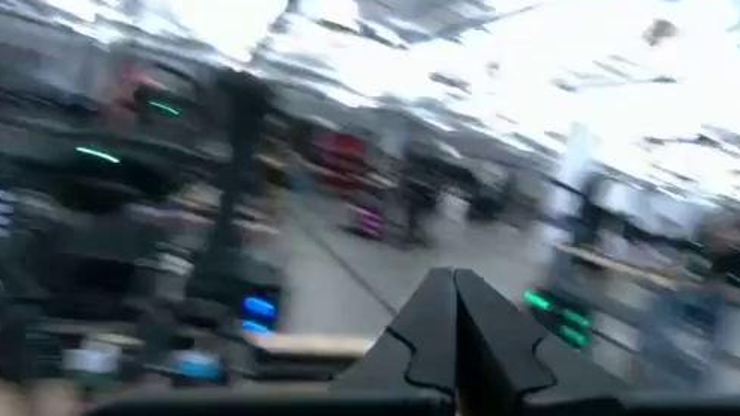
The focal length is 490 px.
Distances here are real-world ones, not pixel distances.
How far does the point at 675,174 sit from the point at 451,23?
2.433m

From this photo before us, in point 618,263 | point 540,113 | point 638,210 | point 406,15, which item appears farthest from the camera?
point 540,113

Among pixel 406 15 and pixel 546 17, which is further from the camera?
pixel 406 15

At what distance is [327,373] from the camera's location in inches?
29.85

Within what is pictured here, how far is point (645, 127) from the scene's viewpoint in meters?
4.195

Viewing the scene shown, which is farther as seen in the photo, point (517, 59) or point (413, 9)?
point (517, 59)

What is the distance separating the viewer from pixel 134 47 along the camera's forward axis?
13.366 ft

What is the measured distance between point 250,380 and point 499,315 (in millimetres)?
697

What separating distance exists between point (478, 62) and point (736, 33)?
2.188 metres

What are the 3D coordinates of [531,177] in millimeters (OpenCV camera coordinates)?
(1708, -328, 5059)

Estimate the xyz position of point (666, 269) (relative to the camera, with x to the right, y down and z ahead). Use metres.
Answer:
(2.062, 0.424, 3.233)

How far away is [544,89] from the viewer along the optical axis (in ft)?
15.731

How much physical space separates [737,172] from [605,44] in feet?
5.126

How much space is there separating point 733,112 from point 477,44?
2353mm

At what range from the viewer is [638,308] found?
332.2cm

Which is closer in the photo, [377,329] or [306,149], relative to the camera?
[377,329]

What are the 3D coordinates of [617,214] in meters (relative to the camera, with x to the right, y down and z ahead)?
(1.970, 0.053, 3.749)

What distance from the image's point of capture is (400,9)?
4.398 meters

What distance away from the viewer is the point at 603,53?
4168 mm

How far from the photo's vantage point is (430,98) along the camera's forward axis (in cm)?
508.9

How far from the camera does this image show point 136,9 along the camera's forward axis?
13.097 ft

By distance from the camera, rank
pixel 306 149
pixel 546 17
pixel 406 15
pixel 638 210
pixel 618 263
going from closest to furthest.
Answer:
1. pixel 618 263
2. pixel 638 210
3. pixel 546 17
4. pixel 406 15
5. pixel 306 149

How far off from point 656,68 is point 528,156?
1465 mm
